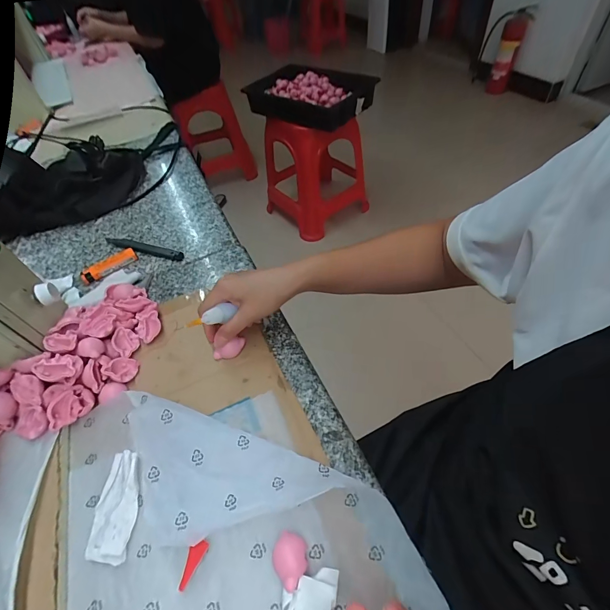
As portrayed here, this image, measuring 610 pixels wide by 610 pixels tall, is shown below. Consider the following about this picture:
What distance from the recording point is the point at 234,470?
10.82 inches

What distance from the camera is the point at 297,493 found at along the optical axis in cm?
26.3

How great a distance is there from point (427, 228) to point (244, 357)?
25.4 centimetres

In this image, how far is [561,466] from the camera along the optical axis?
239mm

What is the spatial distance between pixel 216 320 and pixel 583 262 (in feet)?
1.01

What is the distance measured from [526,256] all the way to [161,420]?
0.33 meters

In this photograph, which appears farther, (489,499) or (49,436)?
(49,436)

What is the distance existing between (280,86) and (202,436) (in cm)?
148.9

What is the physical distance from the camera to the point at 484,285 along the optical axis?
35.1cm

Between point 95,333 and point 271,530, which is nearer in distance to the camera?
point 271,530

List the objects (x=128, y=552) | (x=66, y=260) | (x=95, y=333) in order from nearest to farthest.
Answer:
1. (x=128, y=552)
2. (x=95, y=333)
3. (x=66, y=260)

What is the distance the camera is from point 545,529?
25.0cm

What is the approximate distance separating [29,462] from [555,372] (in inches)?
17.62

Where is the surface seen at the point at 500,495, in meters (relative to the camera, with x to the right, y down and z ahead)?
(0.162, 0.158, 0.282)

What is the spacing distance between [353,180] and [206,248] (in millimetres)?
1468

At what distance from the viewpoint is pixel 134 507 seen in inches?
11.25

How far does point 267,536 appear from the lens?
0.27 metres

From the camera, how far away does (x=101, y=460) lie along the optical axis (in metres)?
0.32

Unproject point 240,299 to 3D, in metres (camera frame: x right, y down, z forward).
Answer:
(-0.067, -0.006, 0.351)

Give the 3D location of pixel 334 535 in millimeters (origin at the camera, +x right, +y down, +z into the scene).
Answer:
(23, 182, 268)

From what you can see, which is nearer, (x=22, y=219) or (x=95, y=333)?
(x=95, y=333)

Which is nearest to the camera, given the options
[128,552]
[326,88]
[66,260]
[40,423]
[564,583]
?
[564,583]

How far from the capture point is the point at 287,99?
132.9cm
